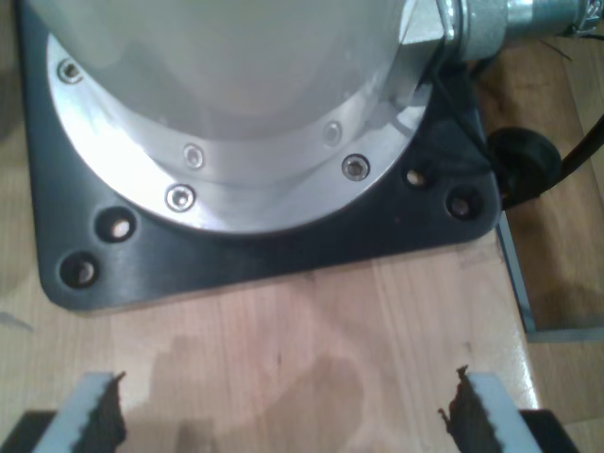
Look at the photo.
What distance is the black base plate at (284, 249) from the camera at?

Approximately 7.1 in.

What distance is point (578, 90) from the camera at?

Approximately 40.1 in.

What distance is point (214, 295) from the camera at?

Approximately 7.2 in.

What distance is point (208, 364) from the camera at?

Approximately 7.0 in.

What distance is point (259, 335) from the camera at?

Approximately 7.1 in.

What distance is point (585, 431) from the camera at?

Approximately 36.8 in.

